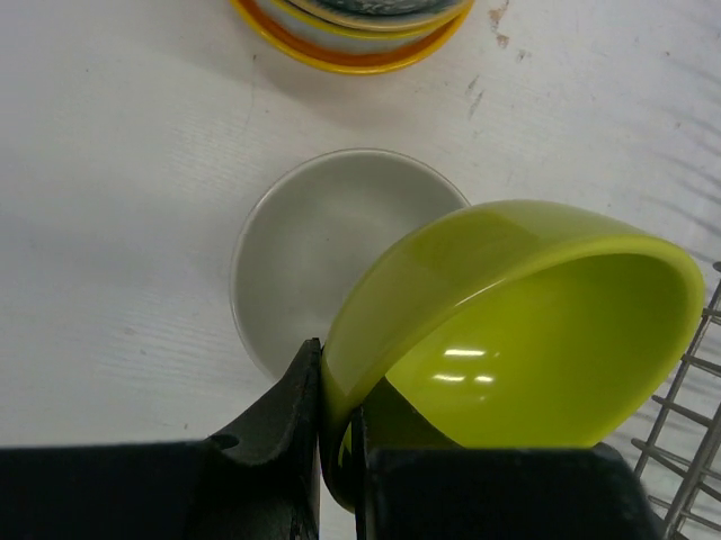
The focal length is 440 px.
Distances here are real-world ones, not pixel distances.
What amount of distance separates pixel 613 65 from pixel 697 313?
8.44 inches

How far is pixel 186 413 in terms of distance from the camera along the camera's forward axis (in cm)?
24.2

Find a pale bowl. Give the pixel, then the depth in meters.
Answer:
(317, 249), 0.246 meters

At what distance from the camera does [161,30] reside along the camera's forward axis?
220mm

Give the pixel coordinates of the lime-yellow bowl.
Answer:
(530, 326)

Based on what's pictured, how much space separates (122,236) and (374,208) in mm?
134

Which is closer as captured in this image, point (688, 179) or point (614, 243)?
point (614, 243)

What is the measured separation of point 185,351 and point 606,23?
1.040ft

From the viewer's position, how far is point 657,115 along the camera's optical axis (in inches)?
11.06

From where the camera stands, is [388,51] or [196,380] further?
[196,380]

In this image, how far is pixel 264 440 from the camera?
0.071 metres

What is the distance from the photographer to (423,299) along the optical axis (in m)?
0.089

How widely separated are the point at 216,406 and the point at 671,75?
0.348 meters

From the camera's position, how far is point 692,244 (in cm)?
29.7

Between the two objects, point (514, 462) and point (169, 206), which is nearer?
point (514, 462)

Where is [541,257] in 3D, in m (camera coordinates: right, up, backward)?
(0.033, 0.003, -0.084)

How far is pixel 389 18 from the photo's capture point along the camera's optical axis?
15.2cm

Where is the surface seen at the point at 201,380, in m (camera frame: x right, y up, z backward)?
(-0.092, -0.059, -0.241)

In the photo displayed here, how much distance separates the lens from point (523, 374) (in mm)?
164
